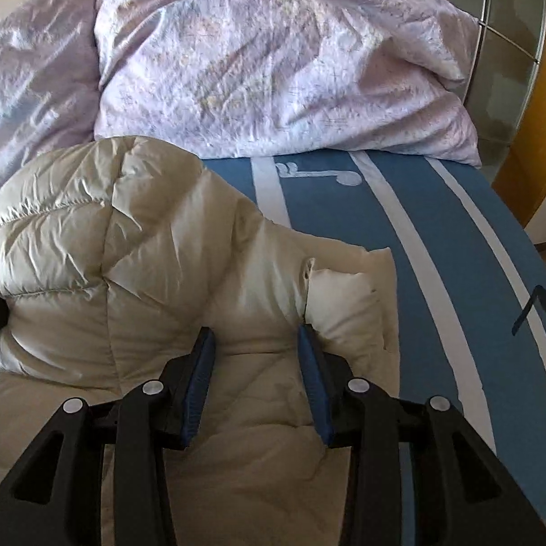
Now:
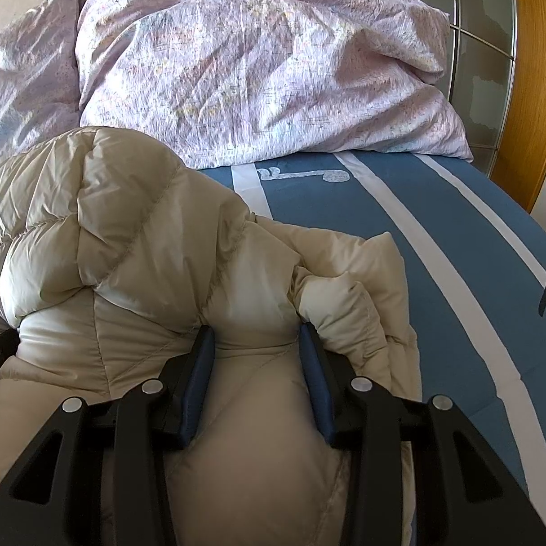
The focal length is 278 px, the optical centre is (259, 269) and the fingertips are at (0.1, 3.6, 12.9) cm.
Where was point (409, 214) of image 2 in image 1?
[410, 223]
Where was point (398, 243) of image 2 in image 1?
[397, 252]
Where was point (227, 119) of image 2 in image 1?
[250, 113]
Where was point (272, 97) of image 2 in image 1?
[295, 96]
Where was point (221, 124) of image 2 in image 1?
[244, 117]
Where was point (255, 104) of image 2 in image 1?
[278, 101]
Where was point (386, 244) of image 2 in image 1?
[384, 257]
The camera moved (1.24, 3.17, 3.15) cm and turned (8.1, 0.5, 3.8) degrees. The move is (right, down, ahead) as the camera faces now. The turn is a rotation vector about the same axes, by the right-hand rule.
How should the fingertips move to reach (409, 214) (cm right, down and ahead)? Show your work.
Match in image 1: (410, 223)
Lens distortion: significant, but it mostly cancels in the depth
Corrected for the turn = (410, 223) rotated by (-8.1, -0.5, -3.8) degrees = (403, 253)
Shift in y = 253 - 214 = 39 px
Pixels from centre = 253 - 269 = -16 px
Depth = (focal length * move down - pixels from centre * move ahead) / shift = (278 * 3.17 - (-16) * 3.15) / 39 = (881.26 - (-50.4)) / 39 = 931.66 / 39 = 23.9 cm
Right of the camera: about 14.5 cm
Down from the camera: about -5.4 cm
From the fingertips = (right, down, depth) - fingertips = (14.5, -5.4, 23.9) - (0.1, 3.6, 12.9) = (14.4, -9.0, 11.0) cm
Would the fingertips close on that exact spot? no
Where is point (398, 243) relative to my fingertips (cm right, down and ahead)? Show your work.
Match in image 1: (397, 252)
Lens distortion: significant, but it mostly cancels in the depth
Corrected for the turn = (397, 252) rotated by (-8.1, -0.5, -3.8) degrees = (394, 282)
Shift in y = 282 - 243 = 39 px
Pixels from centre = 282 - 269 = 13 px
Depth = (focal length * move down - pixels from centre * move ahead) / shift = (278 * 3.17 - 13 * 3.15) / 39 = (881.26 - 40.95) / 39 = 840.31 / 39 = 21.5 cm
Right of the camera: about 11.8 cm
Down from the camera: about -2.2 cm
From the fingertips = (right, down, depth) - fingertips = (11.8, -2.2, 21.5) - (0.1, 3.6, 12.9) = (11.7, -5.8, 8.6) cm
Would the fingertips close on that exact spot? no
